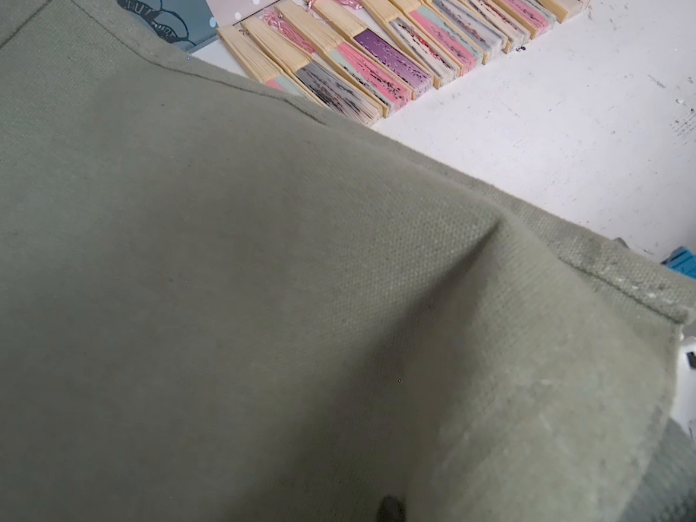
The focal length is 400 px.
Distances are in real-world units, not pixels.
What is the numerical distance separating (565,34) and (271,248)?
0.458 metres

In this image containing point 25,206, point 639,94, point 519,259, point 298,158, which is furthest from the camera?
point 639,94

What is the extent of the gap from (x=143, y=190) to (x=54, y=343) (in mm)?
55

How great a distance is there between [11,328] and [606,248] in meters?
0.183

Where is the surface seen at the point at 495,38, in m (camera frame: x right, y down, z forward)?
(0.158, -0.219, 0.418)

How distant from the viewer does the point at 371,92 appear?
411mm

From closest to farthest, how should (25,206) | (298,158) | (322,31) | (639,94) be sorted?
(298,158), (25,206), (639,94), (322,31)

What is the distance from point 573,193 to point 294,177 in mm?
299

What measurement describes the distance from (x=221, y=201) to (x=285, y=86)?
321mm

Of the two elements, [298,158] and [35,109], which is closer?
[298,158]

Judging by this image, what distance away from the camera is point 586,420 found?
2.35 inches

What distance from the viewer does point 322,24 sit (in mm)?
469

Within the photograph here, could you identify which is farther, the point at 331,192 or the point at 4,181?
the point at 4,181

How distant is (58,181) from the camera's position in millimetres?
167

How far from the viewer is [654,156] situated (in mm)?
341

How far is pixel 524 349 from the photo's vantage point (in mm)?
69

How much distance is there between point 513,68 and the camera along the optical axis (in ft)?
1.355

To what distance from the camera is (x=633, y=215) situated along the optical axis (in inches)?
12.54

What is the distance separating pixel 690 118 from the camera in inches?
13.89

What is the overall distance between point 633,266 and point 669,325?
0.055 ft

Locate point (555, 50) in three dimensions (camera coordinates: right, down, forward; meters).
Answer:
(0.226, -0.212, 0.416)

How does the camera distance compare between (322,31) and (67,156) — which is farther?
(322,31)

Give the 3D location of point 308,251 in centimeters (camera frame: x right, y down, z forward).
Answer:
(-1.1, -0.2, 12.3)
